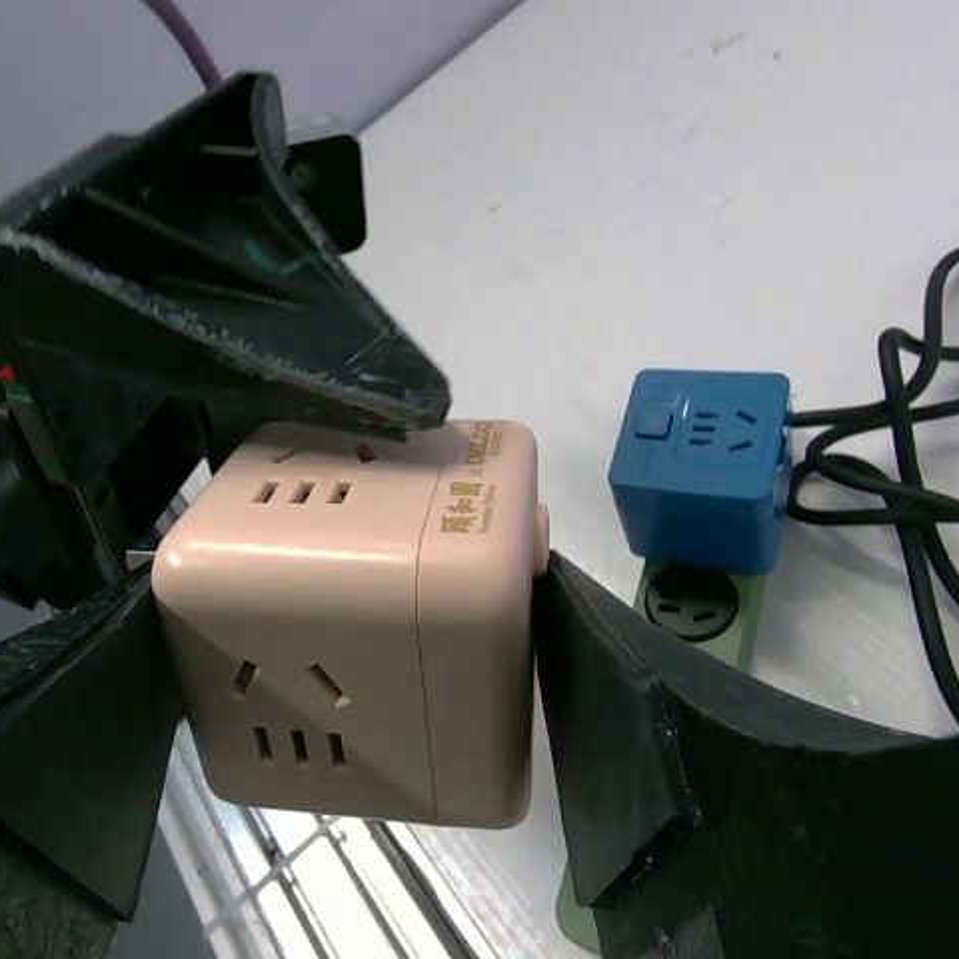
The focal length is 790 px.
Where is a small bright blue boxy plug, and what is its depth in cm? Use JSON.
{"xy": [700, 474], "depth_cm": 29.2}
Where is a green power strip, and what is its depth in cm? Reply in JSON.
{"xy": [736, 644], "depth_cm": 31.1}
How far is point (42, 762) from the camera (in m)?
0.085
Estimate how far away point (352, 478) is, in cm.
13.0
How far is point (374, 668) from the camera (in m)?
0.114
